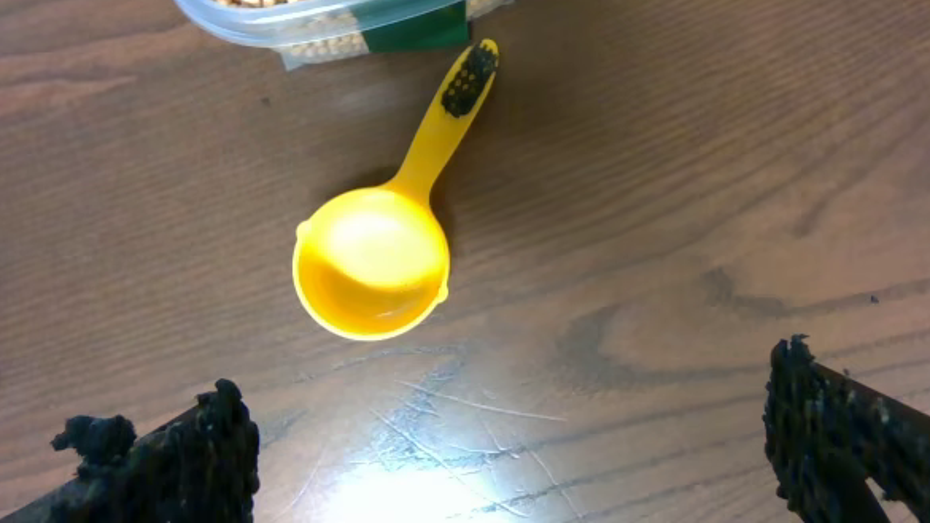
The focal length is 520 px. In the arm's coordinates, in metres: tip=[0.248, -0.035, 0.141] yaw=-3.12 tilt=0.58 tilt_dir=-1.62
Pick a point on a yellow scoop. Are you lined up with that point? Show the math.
Yellow scoop: pixel (371, 267)
Spot straight below the gripper: (477, 354)
Offset right in the picture ≈ -0.047 m
Offset up in the picture ≈ 0.039 m
Picture right, in the arm's axes = (cos(yaw), sin(yaw)) = (cos(-3.12), sin(-3.12)) = (-1.000, -0.022)
Picture up, in the arm's axes = (-sin(yaw), cos(yaw)) = (0.022, -1.000)
Move = offset right × picture right + offset up × picture up = -0.047 × (-1.000, -0.022) + 0.039 × (0.022, -1.000) = (0.048, -0.038) m
New position = tip + move = (0.248, -0.035) + (0.048, -0.038) = (0.296, -0.073) m
Length of the move = √(0.048² + (-0.038)²) = 0.061 m
Lined up (within 0.02 m)? 0.061 ≥ 0.02, so no
